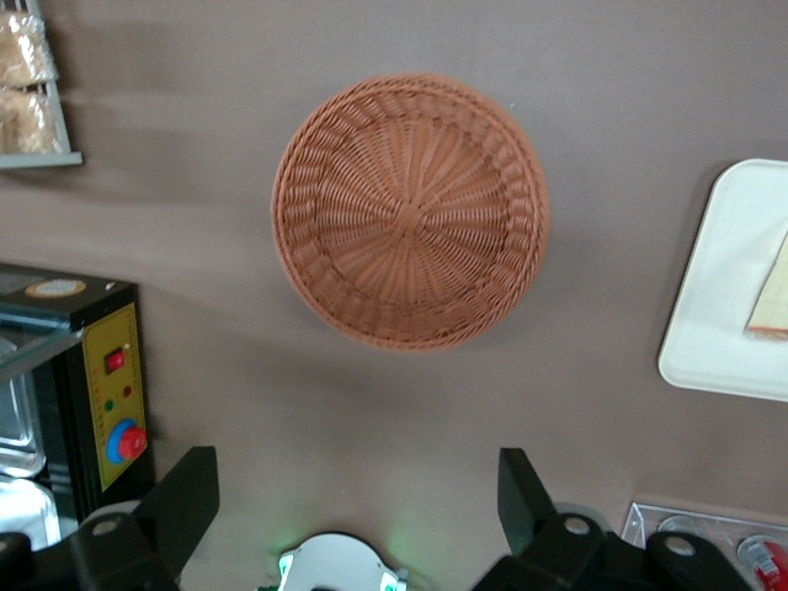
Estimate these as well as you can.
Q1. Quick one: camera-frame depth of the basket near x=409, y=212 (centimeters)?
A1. ~54.3 cm.

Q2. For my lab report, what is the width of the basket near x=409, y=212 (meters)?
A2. ~0.291 m.

